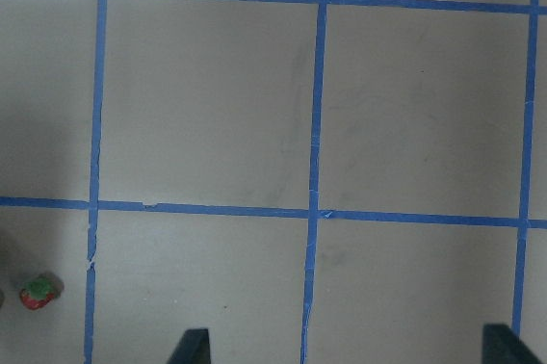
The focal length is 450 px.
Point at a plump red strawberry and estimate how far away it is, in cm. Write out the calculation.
Location: (39, 290)
Edge pixels: (29, 282), (46, 305)
Apparent size = √((46 - 29)² + (305 - 282)²) = 29 px
True size ≈ 3.0 cm
Depth = focal length × true size / apparent size = 450 × 3.0 / 29 = 46.6 cm
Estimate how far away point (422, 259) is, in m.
0.504
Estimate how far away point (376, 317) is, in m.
0.505
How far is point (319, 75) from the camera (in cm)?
49.7
